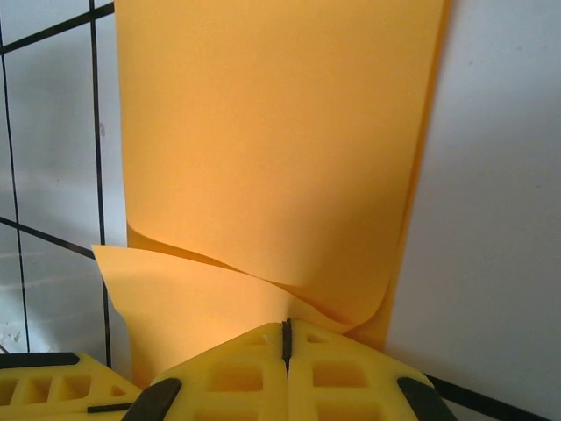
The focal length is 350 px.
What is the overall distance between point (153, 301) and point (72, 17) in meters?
0.123

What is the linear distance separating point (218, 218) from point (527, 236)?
0.248 feet

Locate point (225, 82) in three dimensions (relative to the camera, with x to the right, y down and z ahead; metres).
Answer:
(-0.015, -0.037, 0.097)

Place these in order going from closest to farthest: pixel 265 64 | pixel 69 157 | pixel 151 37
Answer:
pixel 265 64
pixel 151 37
pixel 69 157

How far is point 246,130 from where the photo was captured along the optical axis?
0.095 metres

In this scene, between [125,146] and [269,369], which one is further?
[125,146]

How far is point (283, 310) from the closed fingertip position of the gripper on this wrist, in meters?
0.008

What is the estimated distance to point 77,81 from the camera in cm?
14.8

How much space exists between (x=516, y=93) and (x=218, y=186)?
7.4cm

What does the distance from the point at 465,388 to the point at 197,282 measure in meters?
0.079

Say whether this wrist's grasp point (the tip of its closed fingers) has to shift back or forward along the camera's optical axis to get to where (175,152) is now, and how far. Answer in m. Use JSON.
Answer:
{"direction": "forward", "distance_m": 0.018}

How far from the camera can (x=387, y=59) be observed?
0.237ft

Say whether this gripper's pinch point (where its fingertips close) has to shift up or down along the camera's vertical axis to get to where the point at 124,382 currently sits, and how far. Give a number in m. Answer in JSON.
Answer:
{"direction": "down", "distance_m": 0.032}

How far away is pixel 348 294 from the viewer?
0.271ft

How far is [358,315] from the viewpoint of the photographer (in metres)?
0.082

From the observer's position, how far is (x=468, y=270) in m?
0.069

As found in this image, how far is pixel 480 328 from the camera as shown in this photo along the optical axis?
6.8 centimetres

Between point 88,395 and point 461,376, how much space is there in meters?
0.129

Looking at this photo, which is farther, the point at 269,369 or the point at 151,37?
the point at 151,37

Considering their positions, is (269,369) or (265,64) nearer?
(269,369)

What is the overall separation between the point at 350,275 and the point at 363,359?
0.019 m

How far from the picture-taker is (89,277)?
0.531 feet

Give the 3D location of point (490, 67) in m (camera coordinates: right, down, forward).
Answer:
(0.038, -0.027, 0.063)

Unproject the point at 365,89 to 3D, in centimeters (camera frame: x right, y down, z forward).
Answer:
(1.9, -2.7, 7.5)

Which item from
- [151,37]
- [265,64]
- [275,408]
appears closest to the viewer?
[275,408]

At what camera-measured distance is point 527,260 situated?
0.063 m

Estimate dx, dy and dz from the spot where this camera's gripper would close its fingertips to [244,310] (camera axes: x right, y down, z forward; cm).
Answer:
(-1.3, -0.6, 1.0)
